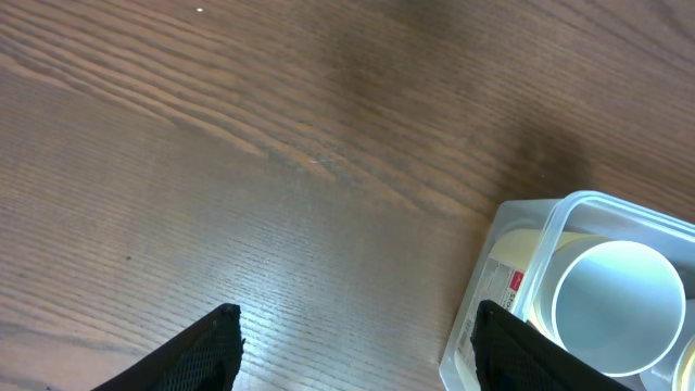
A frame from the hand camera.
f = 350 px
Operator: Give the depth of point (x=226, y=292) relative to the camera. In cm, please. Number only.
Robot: 28.9
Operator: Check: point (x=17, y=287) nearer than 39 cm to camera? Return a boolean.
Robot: true
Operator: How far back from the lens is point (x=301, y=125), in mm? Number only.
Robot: 288
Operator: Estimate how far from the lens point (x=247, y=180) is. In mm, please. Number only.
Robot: 287
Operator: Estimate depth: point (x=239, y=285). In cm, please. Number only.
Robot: 28.9
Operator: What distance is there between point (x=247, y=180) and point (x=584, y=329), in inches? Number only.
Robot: 10.5
